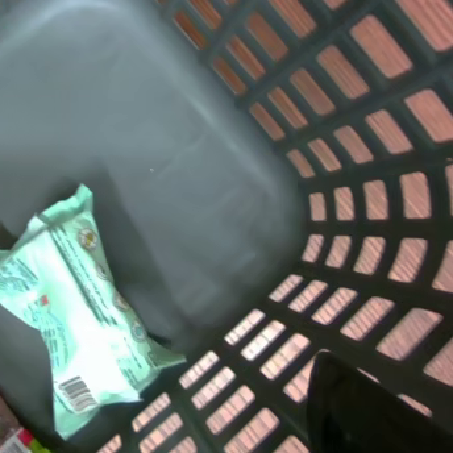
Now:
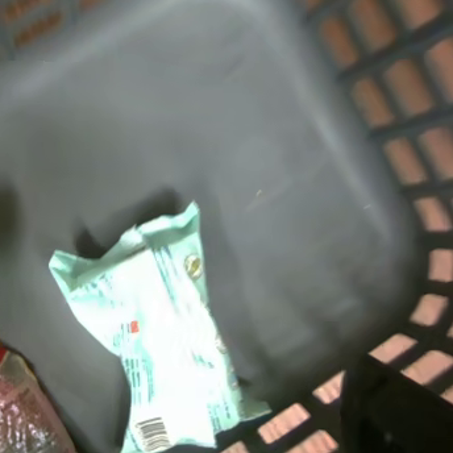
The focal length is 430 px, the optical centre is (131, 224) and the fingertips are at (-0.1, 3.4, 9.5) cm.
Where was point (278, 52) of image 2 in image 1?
[147, 44]
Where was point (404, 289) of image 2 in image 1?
[296, 235]
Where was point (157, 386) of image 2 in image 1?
[70, 348]
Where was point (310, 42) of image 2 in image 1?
[172, 33]
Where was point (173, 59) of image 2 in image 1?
[56, 64]
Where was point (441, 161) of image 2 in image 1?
[287, 116]
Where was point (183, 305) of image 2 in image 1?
[82, 274]
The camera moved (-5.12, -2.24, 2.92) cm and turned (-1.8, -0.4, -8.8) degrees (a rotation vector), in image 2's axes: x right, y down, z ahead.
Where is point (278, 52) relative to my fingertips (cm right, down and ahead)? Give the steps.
Same point in image 1: (147, 44)
Lens distortion: small
With the camera's turn undone = (147, 44) rotated by (1.8, 0.4, 8.8) degrees = (179, 33)
Parallax in x = 179 - 278 = -99 px
Pixels from centre = 179 - 131 = 48 px
Depth = (focal length * move right - pixels from centre * move ahead) / parallax = (430 * (-5.12) - 48 * 2.92) / (-99) = (-2201.6 - 140.16) / (-99) = -2341.76 / (-99) = 23.7 cm
Right of the camera: about 8.2 cm
Down from the camera: about -9.6 cm
Offset = (right, down, depth) - fingertips = (8.2, -9.6, 23.7) - (-0.1, 3.4, 9.5) = (8.3, -13.0, 14.2) cm
Between the fingers? no
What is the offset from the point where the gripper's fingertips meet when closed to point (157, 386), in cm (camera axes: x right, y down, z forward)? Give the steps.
Same point in image 1: (70, 348)
Lens distortion: small
With the camera's turn undone = (70, 348) rotated by (1.8, 0.4, 8.8) degrees = (56, 323)
Parallax in x = 56 - 157 = -101 px
Pixels from centre = 56 - 131 = -75 px
Depth = (focal length * move right - pixels from centre * move ahead) / parallax = (430 * (-5.12) - (-75) * 2.92) / (-101) = (-2201.6 - (-219)) / (-101) = -1982.6 / (-101) = 19.6 cm
Right of the camera = (x - centre x) * depth / focal length = (157 - 131) * 19.6 / 430 = 1.2 cm
Down from the camera = (y - centre y) * depth / focal length = (386 - 224) * 19.6 / 430 = 7.4 cm
Offset = (right, down, depth) - fingertips = (1.2, 7.4, 19.6) - (-0.1, 3.4, 9.5) = (1.3, 4.0, 10.1) cm
Between the fingers? no
